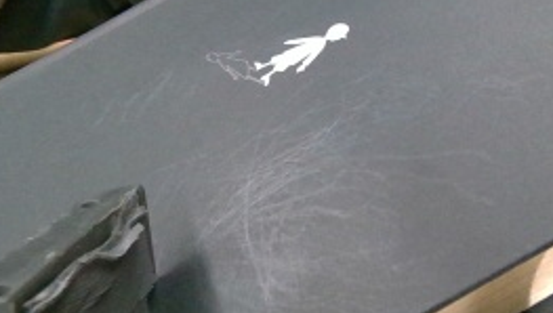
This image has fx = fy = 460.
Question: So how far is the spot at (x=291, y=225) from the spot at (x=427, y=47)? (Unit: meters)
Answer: Approximately 0.054 m.

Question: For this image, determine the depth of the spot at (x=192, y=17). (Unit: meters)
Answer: The spot at (x=192, y=17) sits about 0.159 m away.

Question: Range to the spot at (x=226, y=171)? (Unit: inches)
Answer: It's roughly 4.3 in from the lens.

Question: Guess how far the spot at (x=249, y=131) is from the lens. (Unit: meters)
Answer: About 0.114 m from the camera.

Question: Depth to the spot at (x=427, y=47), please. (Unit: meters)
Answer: Maybe 0.108 m.

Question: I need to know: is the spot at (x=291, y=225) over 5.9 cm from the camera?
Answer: Yes.

